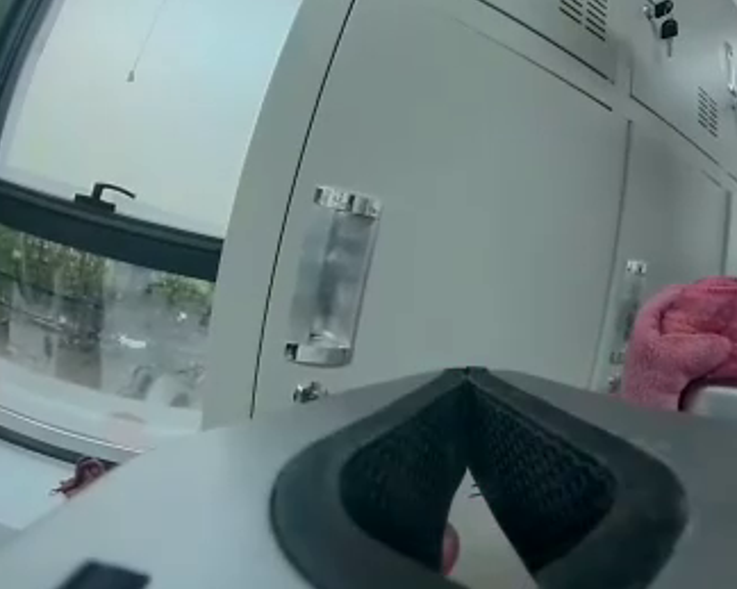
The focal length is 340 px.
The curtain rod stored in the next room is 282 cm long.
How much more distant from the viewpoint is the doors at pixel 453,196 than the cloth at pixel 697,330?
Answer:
It's 10.4 cm farther away.
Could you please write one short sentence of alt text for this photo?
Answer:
A dark gripper in front of pale grey cabinets, with a window on the left and pink fabric on the right.
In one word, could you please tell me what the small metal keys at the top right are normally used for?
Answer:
Unlocking
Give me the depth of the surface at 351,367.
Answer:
Roughly 23.3 cm.
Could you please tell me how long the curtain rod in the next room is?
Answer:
282 cm
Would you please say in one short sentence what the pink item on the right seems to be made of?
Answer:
It seems to be made of soft, fluffy fabric.
